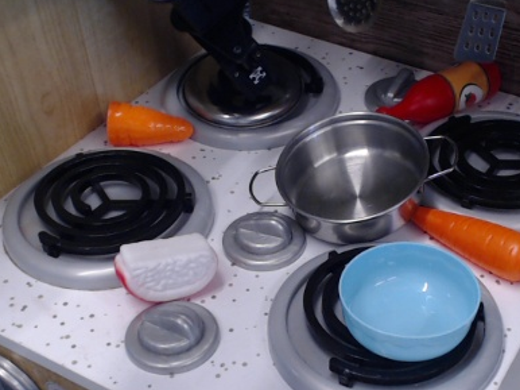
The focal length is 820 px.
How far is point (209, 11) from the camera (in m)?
0.535
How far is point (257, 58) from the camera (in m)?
0.541
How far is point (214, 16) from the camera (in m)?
0.539
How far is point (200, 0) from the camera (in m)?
0.524
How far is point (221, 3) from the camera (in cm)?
53.7
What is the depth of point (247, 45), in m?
0.525
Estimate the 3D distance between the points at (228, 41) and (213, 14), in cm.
2.5
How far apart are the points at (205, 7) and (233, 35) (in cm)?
2.6
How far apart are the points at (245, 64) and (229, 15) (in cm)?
3.2
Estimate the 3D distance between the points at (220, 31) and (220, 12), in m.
0.015
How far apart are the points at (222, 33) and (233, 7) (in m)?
0.019
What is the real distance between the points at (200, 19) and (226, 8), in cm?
1.9
